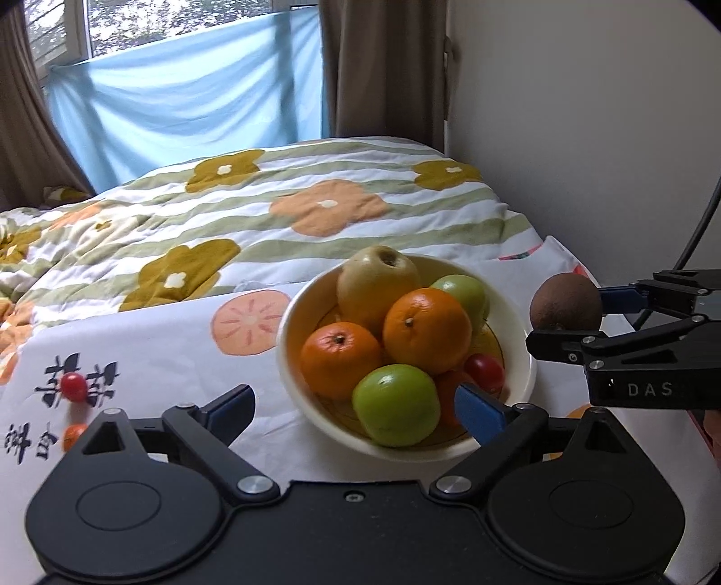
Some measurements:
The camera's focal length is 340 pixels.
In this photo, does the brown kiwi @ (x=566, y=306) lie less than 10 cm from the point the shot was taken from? Nope
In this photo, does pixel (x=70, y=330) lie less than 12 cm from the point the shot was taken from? Nope
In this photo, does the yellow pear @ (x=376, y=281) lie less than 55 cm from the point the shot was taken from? Yep
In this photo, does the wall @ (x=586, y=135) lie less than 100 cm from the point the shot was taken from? Yep
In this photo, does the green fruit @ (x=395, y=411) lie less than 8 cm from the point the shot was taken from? Nope
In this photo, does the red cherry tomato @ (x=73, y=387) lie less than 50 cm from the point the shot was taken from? Yep
